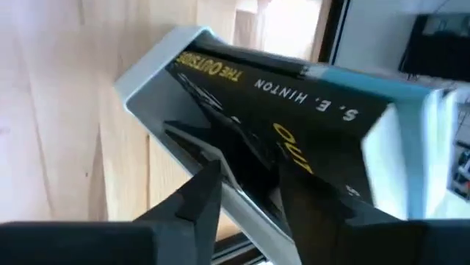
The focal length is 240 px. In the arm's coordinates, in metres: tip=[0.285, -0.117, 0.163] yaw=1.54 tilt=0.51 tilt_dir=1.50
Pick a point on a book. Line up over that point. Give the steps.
Book: at (294, 110)
Where the gripper would land: (163, 96)
Error right in the picture ~ -0.001 m
Error up in the picture ~ 0.035 m (measured parallel to the ground, though from here the point appears below the landing spot)
Picture right, in the arm's axes = (cos(yaw), sin(yaw)) = (cos(1.54), sin(1.54)) = (0.031, 1.000)
Picture up, in the arm's axes = (-sin(yaw), cos(yaw)) = (-1.000, 0.031)
Move = error right * picture right + error up * picture up = -0.001 * (0.031, 1.000) + 0.035 * (-1.000, 0.031) = (-0.035, 0.000) m
Goal = tip + move = (0.285, -0.117) + (-0.035, 0.000) = (0.250, -0.117) m
Length of the move = sqrt((-0.035)**2 + 0.000**2) = 0.035 m
Lined up before moving (within 0.02 m)? 0.035 >= 0.02, so no
